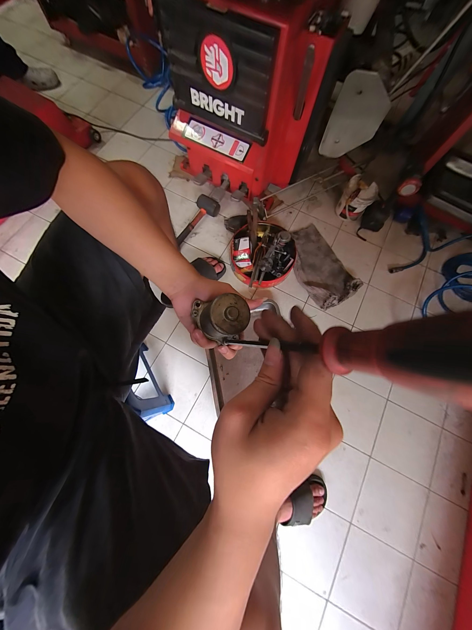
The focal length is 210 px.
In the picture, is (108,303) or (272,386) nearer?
(272,386)

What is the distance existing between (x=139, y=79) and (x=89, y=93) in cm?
27.5

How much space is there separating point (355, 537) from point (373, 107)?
1316mm

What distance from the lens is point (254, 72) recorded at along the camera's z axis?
55.1 centimetres

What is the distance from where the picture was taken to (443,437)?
2.288 ft

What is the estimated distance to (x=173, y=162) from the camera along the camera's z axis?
3.292 feet

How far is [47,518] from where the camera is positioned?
269 millimetres

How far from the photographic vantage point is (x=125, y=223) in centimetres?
28.8

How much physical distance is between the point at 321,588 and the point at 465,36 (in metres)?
1.866

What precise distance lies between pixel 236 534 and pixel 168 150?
1347 millimetres

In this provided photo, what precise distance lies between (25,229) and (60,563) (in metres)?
1.140

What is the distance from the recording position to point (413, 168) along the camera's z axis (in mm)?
734

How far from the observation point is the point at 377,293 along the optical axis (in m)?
0.856

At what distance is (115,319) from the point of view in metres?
0.399

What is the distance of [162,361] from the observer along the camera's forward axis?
75.7 cm

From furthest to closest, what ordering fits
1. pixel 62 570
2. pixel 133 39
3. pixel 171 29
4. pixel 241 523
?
pixel 133 39 → pixel 171 29 → pixel 62 570 → pixel 241 523

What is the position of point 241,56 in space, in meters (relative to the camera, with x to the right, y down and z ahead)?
(0.014, -0.648, 0.528)

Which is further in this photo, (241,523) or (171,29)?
(171,29)

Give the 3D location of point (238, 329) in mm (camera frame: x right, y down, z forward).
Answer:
(3, 16, 239)

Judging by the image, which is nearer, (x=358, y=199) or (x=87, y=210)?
(x=87, y=210)

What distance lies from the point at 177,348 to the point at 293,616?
811 millimetres

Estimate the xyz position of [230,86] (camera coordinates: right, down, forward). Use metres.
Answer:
(-0.016, -0.646, 0.597)

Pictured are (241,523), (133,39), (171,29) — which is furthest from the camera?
(133,39)
